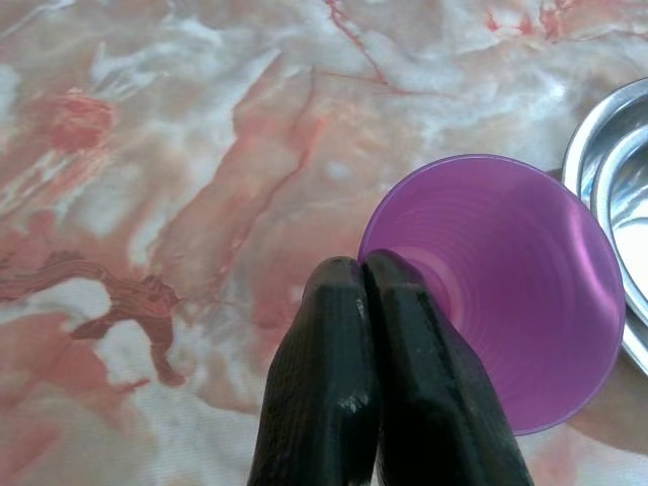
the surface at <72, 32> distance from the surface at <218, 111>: 11.4 centimeters
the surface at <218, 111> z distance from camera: 23.5 centimeters
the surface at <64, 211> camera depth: 20.8 centimeters
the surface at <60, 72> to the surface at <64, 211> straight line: 9.6 centimeters
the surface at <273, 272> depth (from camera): 19.9 centimeters
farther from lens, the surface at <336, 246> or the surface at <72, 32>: The surface at <72, 32>
